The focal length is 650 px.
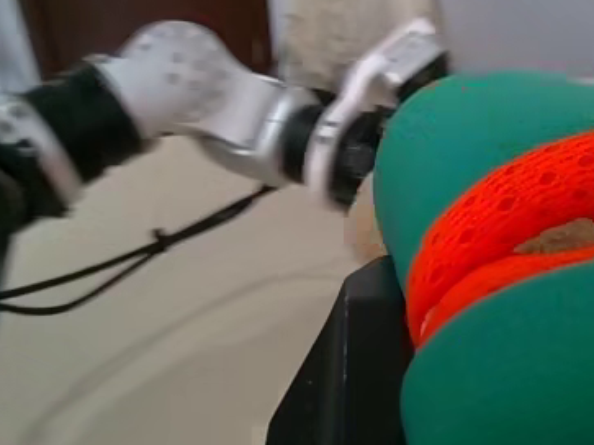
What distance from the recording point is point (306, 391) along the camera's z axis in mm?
67

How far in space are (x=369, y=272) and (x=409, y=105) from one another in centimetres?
3.1

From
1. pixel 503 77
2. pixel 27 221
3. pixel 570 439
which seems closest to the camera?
pixel 570 439

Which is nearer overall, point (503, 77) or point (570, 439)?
point (570, 439)

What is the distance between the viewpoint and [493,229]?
58mm

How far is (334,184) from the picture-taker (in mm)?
344

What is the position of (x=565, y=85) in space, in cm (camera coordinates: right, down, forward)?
(3.3, -1.7, 7.5)

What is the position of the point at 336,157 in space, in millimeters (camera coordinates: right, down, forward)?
(21, -34, 338)

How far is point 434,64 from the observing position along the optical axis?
336mm

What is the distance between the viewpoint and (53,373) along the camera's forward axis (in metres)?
0.417

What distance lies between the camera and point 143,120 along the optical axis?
34.2 centimetres

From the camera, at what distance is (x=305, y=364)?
71mm

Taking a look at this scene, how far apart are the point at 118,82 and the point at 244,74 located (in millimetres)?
67

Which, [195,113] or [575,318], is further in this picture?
[195,113]

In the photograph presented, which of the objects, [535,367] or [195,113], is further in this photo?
[195,113]

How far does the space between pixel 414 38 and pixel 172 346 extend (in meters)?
0.242

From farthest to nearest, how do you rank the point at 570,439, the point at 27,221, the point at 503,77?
the point at 27,221
the point at 503,77
the point at 570,439

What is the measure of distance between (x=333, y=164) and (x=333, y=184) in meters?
0.011

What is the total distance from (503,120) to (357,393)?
1.35 inches

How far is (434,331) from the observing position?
0.194 ft

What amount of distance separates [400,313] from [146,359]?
1.229ft

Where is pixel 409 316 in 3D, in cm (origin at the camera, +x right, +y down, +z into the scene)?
(1.1, 0.9, 6.4)

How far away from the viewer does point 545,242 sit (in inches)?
2.30
